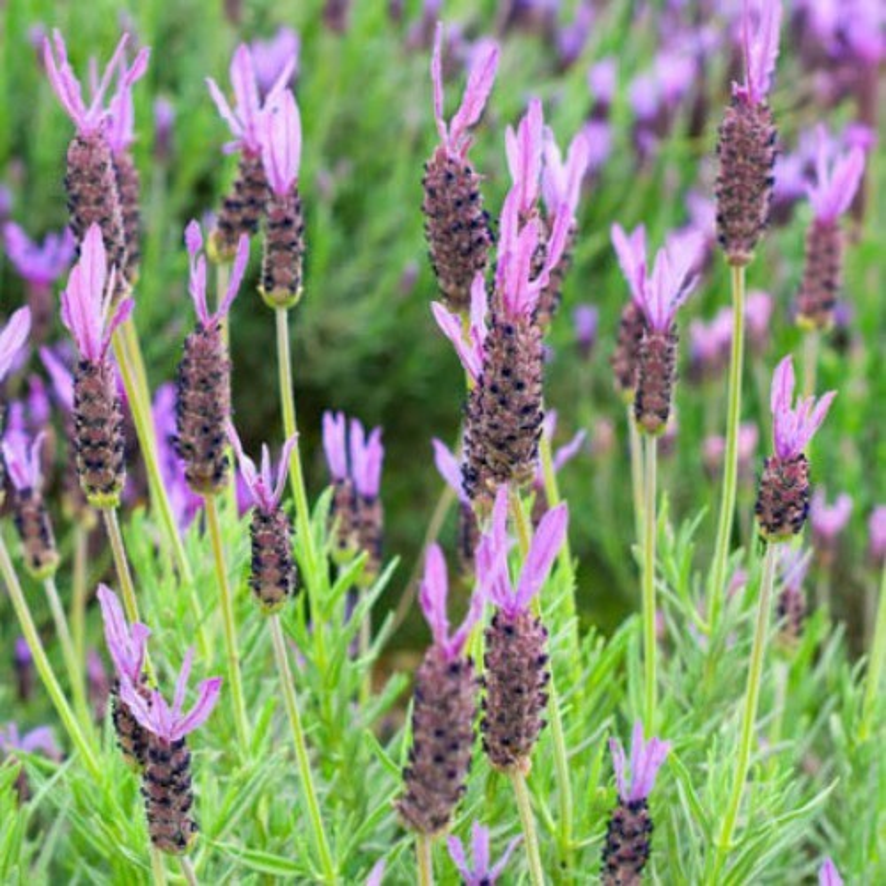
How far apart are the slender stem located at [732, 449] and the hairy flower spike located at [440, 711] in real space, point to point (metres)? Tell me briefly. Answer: Estimated: 0.126 m.
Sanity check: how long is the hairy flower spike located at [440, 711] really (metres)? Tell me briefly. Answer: Roughly 0.042 m.
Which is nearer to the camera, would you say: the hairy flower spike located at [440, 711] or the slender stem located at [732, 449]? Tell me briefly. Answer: The hairy flower spike, it seems.
